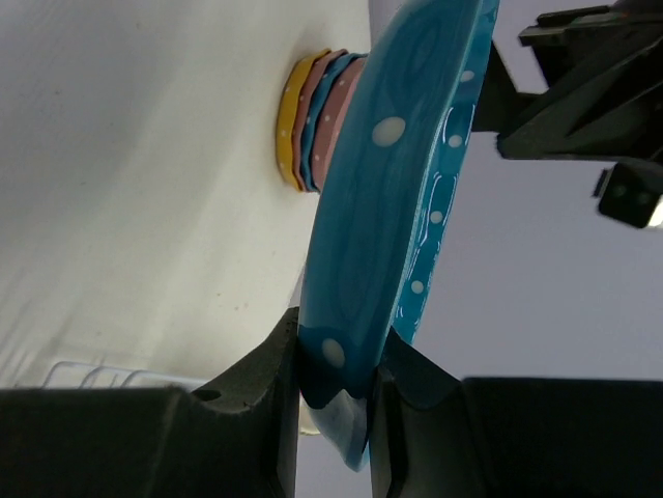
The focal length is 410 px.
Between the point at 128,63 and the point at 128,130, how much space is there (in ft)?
0.142

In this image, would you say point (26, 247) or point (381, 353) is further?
point (26, 247)

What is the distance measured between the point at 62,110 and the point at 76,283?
11.4 cm

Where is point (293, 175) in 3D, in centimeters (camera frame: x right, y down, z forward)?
(-5.6, -9.8, 52.9)

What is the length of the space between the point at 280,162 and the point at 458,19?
44.4 cm

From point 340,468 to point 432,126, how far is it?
0.667m

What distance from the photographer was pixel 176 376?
1.425 feet

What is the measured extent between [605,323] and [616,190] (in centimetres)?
47.3

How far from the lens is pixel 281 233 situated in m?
0.613

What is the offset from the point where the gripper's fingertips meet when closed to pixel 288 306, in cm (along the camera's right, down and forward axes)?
(-8.5, 7.6, 59.3)

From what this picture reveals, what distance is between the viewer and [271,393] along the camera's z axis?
0.077 m

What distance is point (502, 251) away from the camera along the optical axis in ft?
2.384

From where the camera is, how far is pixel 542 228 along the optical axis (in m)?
0.731

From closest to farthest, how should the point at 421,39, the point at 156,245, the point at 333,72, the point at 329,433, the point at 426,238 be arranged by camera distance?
the point at 421,39
the point at 329,433
the point at 426,238
the point at 156,245
the point at 333,72

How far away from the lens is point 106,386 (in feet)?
1.092

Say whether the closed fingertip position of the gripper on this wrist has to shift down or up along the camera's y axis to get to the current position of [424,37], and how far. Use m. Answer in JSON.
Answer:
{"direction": "up", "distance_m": 0.073}

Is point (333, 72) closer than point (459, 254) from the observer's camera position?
Yes

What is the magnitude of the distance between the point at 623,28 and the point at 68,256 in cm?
33.3

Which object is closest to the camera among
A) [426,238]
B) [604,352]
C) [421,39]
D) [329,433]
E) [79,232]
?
[421,39]

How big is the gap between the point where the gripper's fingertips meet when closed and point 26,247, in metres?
0.201

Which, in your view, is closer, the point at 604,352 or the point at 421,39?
the point at 421,39

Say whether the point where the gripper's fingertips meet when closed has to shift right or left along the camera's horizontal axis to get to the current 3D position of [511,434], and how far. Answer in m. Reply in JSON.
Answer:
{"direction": "right", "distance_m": 0.016}

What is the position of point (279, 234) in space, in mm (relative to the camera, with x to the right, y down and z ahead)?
(-85, -25, 605)

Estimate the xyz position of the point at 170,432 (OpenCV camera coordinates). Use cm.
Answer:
(-1.6, 1.7, 3.9)

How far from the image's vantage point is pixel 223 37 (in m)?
0.353

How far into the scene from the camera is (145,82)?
28.6 cm

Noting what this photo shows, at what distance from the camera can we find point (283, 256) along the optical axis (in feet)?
2.132
